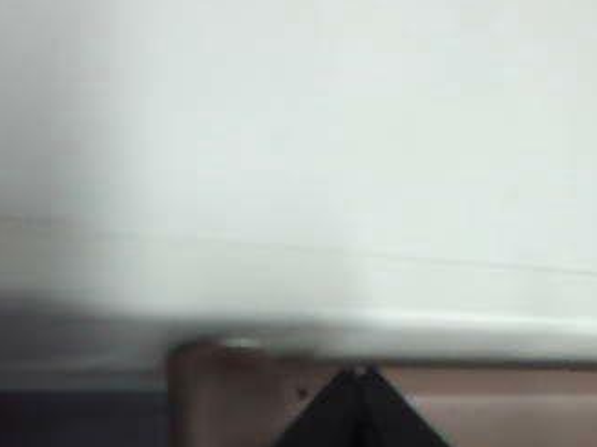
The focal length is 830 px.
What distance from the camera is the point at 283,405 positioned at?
0.137 metres

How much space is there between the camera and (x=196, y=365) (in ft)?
0.443

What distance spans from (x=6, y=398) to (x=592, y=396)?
0.113 m

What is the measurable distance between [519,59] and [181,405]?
4.71 inches

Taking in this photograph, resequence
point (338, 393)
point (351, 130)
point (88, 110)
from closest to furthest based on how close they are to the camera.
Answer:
1. point (338, 393)
2. point (88, 110)
3. point (351, 130)

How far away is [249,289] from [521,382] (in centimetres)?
6.2

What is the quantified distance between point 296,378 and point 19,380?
1.85 inches

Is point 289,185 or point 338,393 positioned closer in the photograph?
point 338,393

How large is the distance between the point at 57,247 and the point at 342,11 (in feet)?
0.280

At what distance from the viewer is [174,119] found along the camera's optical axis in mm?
146

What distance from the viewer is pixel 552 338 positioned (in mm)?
163

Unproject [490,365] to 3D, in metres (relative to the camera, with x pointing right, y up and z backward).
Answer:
(0.039, -0.029, -0.167)

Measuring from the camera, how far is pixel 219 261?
0.444ft

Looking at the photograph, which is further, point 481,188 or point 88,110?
point 481,188

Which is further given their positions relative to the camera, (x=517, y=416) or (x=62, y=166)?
(x=517, y=416)

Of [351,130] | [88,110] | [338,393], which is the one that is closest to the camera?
[338,393]

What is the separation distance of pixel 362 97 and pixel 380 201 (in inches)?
0.98

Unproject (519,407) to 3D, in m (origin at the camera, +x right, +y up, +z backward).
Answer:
(0.043, -0.036, -0.158)

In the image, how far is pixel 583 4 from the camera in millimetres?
225

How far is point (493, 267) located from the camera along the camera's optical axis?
16.0cm

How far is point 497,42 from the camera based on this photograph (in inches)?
7.80

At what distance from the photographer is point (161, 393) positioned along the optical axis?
0.514 ft

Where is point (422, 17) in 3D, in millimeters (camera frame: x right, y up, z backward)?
(29, 48, -190)
